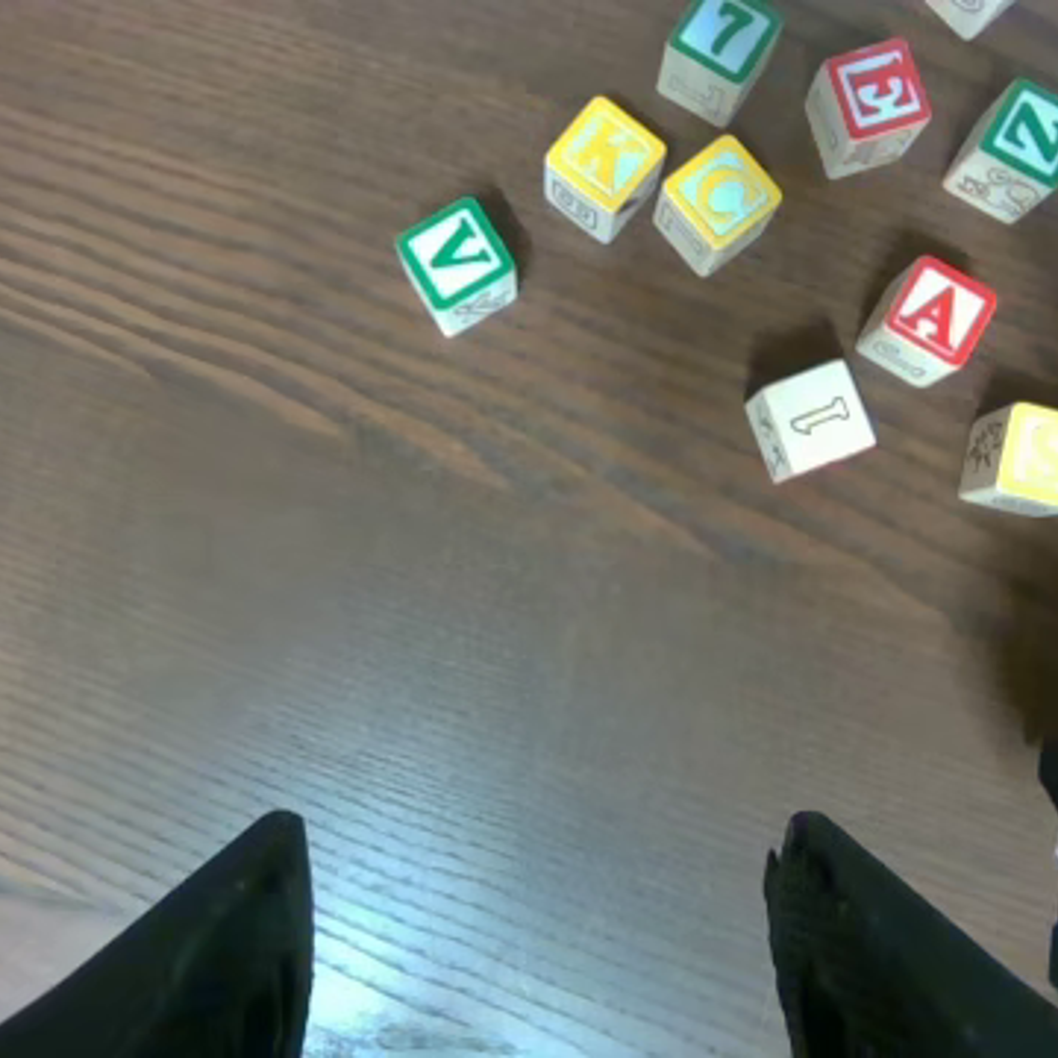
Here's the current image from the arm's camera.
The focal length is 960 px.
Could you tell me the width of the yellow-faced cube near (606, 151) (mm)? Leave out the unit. 34
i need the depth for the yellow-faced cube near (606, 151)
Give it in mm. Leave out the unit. 316
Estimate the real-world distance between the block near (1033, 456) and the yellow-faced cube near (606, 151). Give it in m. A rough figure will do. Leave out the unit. 0.17
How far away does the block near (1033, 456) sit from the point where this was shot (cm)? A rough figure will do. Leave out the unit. 31
